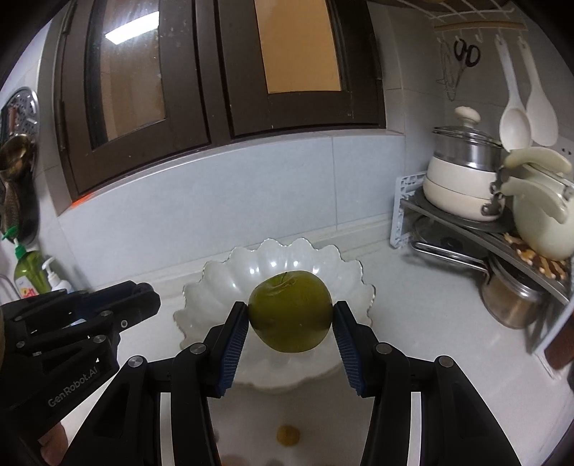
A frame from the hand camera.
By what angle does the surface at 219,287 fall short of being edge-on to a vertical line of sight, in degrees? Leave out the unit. 37
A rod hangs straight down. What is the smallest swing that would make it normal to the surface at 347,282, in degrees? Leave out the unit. 50
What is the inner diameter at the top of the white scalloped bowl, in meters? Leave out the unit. 0.260
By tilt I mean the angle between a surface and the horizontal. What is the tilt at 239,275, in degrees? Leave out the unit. 52
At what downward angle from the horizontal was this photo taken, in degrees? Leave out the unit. 28
